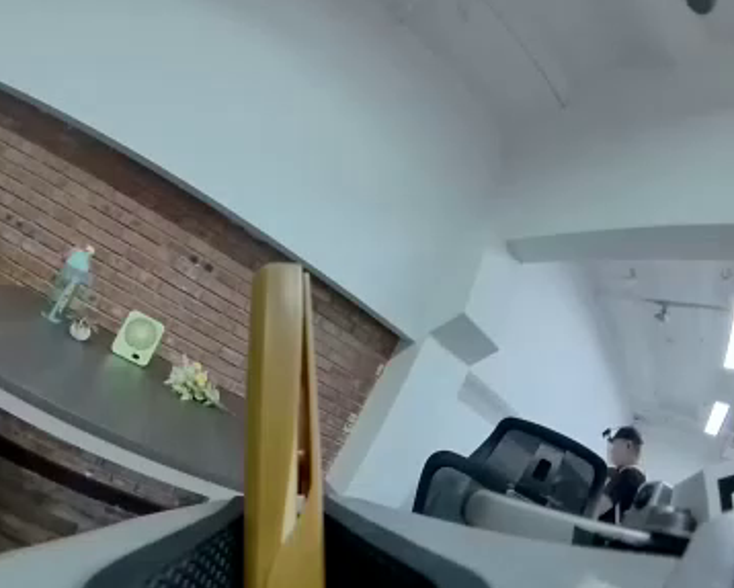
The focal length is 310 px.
Operator: the camera and pixel x=78, y=263 more than 44 centimetres apart?
a: No
b: Yes
Robot: b
Operator: Tell me how far into the scene pixel x=265, y=68 sits, measured from the camera.
a: 29.8 centimetres
b: 123.9 centimetres
c: 60.8 centimetres
Robot: b
Operator: Does pixel x=573, y=267 sit beyond the 700 centimetres mark from the camera?
a: No
b: Yes
Robot: a
Operator: What's the range from the camera to pixel x=402, y=521?
a: 15.1 centimetres
b: 7.8 centimetres
Robot: b
Operator: Which one is deeper in the image, pixel x=454, y=421 or pixel x=91, y=177?
a: pixel x=454, y=421
b: pixel x=91, y=177
Robot: a
Operator: what's the real distance pixel x=265, y=68 to pixel x=573, y=267
a: 276.7 centimetres
b: 586.6 centimetres
Robot: a
Operator: How far off is pixel x=193, y=359 from whoever took this picture?
a: 74.0 centimetres
b: 115.5 centimetres
c: 47.4 centimetres
d: 30.3 centimetres
Robot: b
